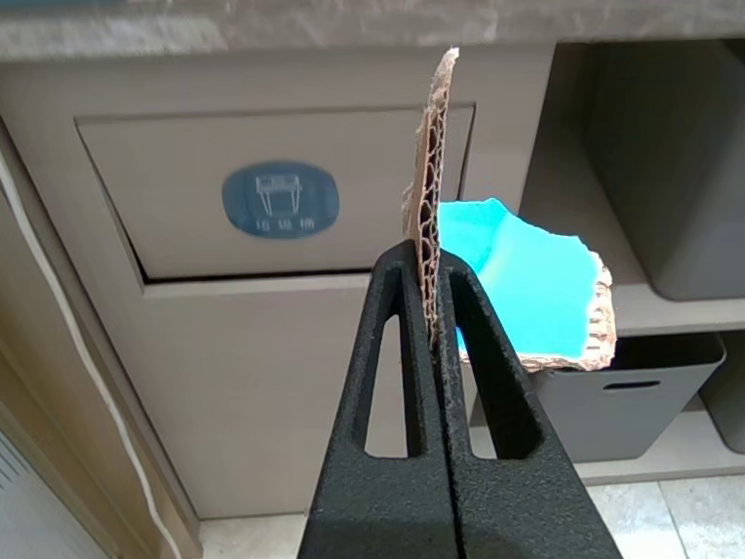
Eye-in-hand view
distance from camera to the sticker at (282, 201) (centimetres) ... 55.3
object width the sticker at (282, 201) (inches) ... 3.9
